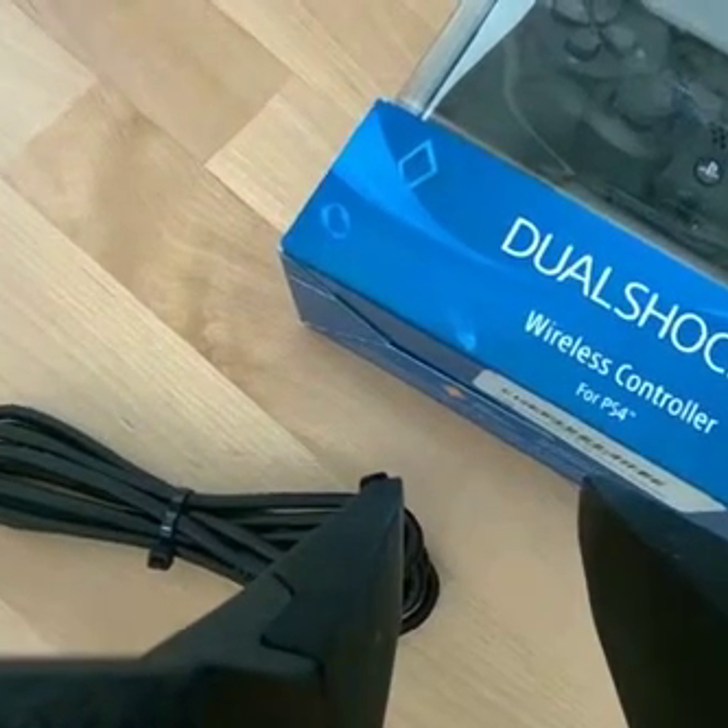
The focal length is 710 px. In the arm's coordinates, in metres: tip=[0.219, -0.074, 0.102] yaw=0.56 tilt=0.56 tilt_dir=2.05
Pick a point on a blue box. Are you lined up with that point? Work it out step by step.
Blue box: at (477, 276)
Going straight down, the gripper lands at: (445, 527)
Error right in the image: about 0.004 m
Error up in the image: about 0.059 m
Image right, in the arm's axes = (cos(yaw), sin(yaw)) = (cos(0.56), sin(0.56)) = (0.847, 0.531)
Image up, in the arm's axes = (-sin(yaw), cos(yaw)) = (-0.531, 0.847)
Move = error right * image right + error up * image up = 0.004 * (0.847, 0.531) + 0.059 * (-0.531, 0.847) = (-0.028, 0.052) m
Goal = tip + move = (0.219, -0.074) + (-0.028, 0.052) = (0.191, -0.022) m
Length of the move = sqrt((-0.028)^2 + 0.052^2) = 0.059 m
Lined up (within 0.02 m)? 0.059 >= 0.02, so no
